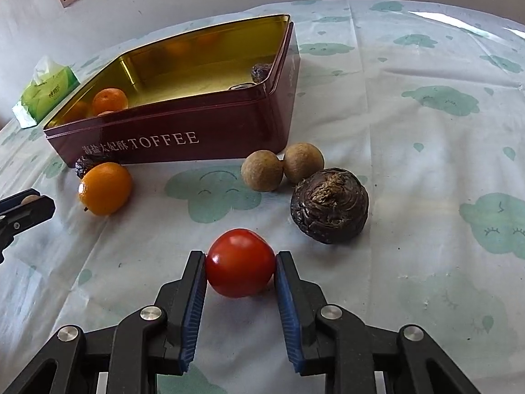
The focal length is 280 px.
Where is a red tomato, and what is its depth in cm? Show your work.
Pixel: (240, 263)
Edges: (205, 263), (275, 263)
Size in the image = 275 - 205 = 70 px
Actual size ~ 2.9 cm
Distance = focal length * actual size / size in the image = 280 * 2.9 / 70 = 11.6 cm
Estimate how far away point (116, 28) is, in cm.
75.8
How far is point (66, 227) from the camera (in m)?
0.192
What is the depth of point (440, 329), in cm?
8.4
